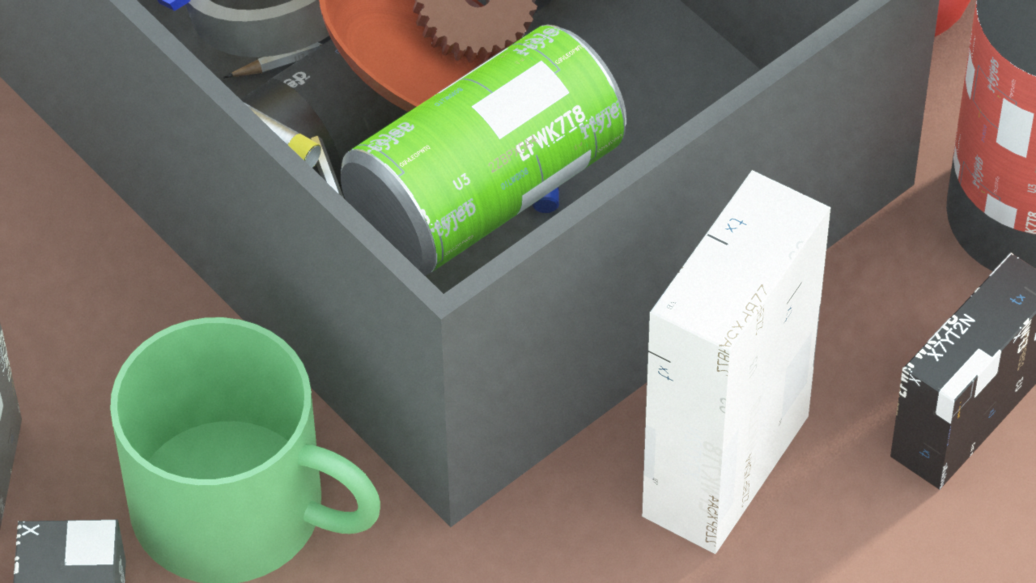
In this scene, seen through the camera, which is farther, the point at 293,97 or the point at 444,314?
the point at 293,97

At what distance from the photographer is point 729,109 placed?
1590 mm

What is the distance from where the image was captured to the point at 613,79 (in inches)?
64.59

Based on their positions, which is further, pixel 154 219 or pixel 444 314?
pixel 154 219

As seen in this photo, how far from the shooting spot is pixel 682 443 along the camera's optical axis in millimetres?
1598

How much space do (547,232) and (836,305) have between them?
234 mm

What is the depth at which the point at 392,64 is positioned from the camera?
171.6 centimetres

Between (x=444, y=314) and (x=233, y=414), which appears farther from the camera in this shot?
(x=233, y=414)

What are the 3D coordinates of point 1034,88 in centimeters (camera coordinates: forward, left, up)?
(162.5, -23.3, 9.2)

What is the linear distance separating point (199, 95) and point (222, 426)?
0.175 m

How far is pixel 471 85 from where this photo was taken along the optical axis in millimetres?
1628

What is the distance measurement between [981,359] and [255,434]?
0.341 metres

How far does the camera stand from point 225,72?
5.964ft

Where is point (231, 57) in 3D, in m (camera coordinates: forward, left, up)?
(1.824, 0.145, 0.119)

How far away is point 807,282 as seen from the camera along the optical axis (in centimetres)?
158.5

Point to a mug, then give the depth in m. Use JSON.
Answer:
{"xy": [220, 429], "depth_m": 1.694}

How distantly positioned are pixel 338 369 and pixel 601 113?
17.1 cm

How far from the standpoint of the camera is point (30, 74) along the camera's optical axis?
1.780 meters
